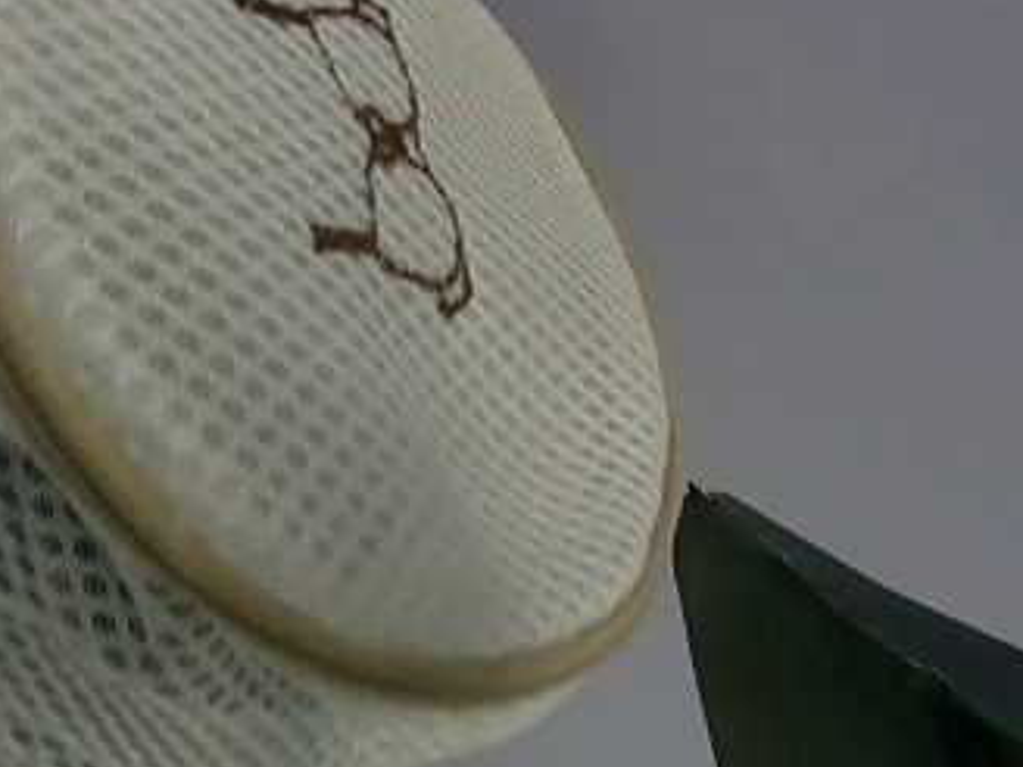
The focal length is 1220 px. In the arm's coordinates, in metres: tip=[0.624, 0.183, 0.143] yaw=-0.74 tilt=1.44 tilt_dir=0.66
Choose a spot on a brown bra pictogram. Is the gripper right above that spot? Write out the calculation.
Brown bra pictogram: pixel (394, 132)
Going straight down, the gripper lands at: (319, 533)
Error right in the picture ≈ 0.016 m
Error up in the picture ≈ 0.073 m
Picture right, in the arm's axes = (cos(yaw), sin(yaw)) = (cos(-0.74), sin(-0.74)) = (0.738, -0.674)
Picture up, in the arm's axes = (-sin(yaw), cos(yaw)) = (0.674, 0.738)
Move = error right × picture right + error up × picture up = 0.016 × (0.738, -0.674) + 0.073 × (0.674, 0.738) = (0.061, 0.043) m
New position = tip + move = (0.624, 0.183) + (0.061, 0.043) = (0.685, 0.226) m
Distance to move = √(0.061² + 0.043²) = 0.075 m
Lined up (within 0.02 m)? 0.075 ≥ 0.02, so no
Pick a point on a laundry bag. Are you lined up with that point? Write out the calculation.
Laundry bag: pixel (151, 222)
Going straight down, the gripper lands at: (319, 533)
Error right in the picture ≈ -0.028 m
Error up in the picture ≈ 0.033 m
Picture right, in the arm's axes = (cos(yaw), sin(yaw)) = (cos(-0.74), sin(-0.74)) = (0.738, -0.674)
Picture up, in the arm's axes = (-sin(yaw), cos(yaw)) = (0.674, 0.738)
Move = error right × picture right + error up × picture up = -0.028 × (0.738, -0.674) + 0.033 × (0.674, 0.738) = (0.002, 0.043) m
New position = tip + move = (0.624, 0.183) + (0.002, 0.043) = (0.626, 0.226) m
Distance to move = √(0.002² + 0.043²) = 0.043 m
Lined up (within 0.02 m)? 0.043 ≥ 0.02, so no
